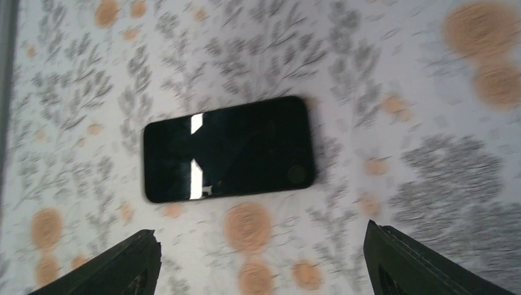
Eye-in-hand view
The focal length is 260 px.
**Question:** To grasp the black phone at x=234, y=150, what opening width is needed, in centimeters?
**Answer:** Around 7.0 cm.

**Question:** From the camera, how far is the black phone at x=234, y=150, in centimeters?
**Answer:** Around 20.8 cm.

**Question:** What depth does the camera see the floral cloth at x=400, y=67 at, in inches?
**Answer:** Around 7.6 in.

